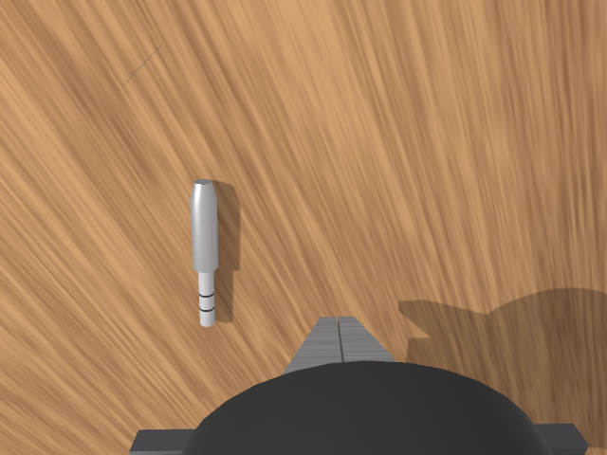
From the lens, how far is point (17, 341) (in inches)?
6.51

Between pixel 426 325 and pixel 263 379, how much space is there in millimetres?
87

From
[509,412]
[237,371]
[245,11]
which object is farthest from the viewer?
[237,371]

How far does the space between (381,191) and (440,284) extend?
56 millimetres

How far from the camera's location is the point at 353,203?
0.481ft

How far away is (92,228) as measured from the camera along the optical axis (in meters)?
0.14

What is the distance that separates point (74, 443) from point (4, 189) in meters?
0.15

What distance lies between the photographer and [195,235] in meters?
0.14

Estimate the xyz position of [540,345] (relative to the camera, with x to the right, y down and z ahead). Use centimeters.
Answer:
(12.3, 6.1, 18.7)

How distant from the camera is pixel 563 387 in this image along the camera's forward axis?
7.97 inches

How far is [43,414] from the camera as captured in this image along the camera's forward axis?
18.6 centimetres

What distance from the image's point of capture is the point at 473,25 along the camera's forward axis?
0.12 m

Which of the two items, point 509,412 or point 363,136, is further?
point 363,136

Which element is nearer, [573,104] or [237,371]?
[573,104]

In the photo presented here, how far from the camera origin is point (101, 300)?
15.9 centimetres

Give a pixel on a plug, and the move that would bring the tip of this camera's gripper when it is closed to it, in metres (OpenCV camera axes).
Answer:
(205,245), offset (-0.050, -0.027, 0.009)

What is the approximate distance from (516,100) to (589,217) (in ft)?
0.22

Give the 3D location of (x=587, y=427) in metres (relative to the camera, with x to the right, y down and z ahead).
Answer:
(0.173, 0.122, 0.220)
